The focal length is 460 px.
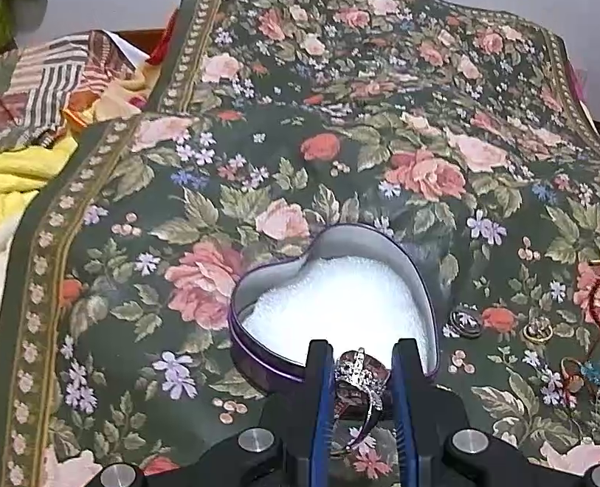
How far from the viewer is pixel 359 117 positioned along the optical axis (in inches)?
14.37

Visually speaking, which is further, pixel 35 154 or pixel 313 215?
pixel 35 154

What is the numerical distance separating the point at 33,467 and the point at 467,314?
26.8 cm

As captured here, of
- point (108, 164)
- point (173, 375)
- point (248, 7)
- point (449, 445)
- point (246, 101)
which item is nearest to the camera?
point (449, 445)

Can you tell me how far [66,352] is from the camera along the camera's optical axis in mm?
220

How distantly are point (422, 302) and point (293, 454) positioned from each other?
0.500 feet

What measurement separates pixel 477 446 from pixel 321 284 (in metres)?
0.16

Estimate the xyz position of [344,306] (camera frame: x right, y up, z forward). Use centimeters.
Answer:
(2.2, -3.1, 22.2)

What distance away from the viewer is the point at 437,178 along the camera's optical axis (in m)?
0.31

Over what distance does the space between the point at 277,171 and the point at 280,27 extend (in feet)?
1.36

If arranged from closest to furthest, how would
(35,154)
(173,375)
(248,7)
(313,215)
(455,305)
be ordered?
(173,375) → (455,305) → (313,215) → (35,154) → (248,7)

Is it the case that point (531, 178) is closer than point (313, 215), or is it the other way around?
point (313, 215)

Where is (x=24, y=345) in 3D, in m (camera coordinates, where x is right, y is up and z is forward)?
(-0.169, -0.061, 0.234)

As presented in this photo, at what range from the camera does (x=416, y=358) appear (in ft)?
0.35

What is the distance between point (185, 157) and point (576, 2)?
5.698 ft

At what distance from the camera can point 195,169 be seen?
1.030ft

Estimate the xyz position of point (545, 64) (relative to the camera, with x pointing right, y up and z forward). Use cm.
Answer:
(46.6, 35.3, 74.0)

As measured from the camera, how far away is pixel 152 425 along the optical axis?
0.618 feet

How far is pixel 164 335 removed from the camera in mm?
224

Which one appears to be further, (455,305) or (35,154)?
(35,154)

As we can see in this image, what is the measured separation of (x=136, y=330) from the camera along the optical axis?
0.22 meters

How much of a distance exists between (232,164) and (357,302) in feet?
0.50

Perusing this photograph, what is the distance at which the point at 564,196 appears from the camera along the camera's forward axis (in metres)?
0.31
